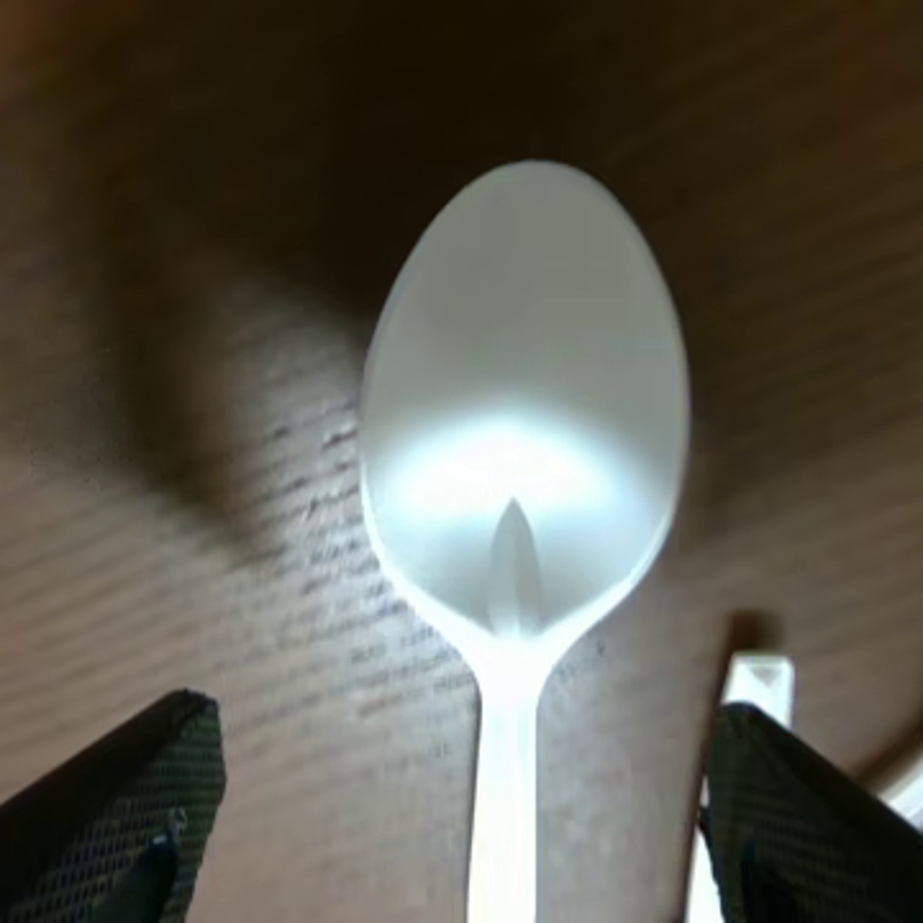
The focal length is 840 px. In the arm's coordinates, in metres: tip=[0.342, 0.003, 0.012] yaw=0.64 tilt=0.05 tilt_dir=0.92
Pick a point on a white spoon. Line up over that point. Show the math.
White spoon: at (526, 370)
Going straight down, the gripper lands at: (451, 669)
Offset right in the picture ≈ 0.008 m
Offset up in the picture ≈ 0.041 m
Picture right, in the arm's axes = (cos(yaw), sin(yaw)) = (cos(0.64), sin(0.64)) = (0.802, 0.597)
Picture up, in the arm's axes = (-sin(yaw), cos(yaw)) = (-0.597, 0.802)
Move = offset right × picture right + offset up × picture up = 0.008 × (0.802, 0.597) + 0.041 × (-0.597, 0.802) = (-0.018, 0.038) m
Target = tip + move = (0.342, 0.003) + (-0.018, 0.038) = (0.324, 0.041) m
Distance to move = √((-0.018)² + 0.038²) = 0.042 m
Lined up already (within 0.02 m)? 0.042 ≥ 0.02, so no
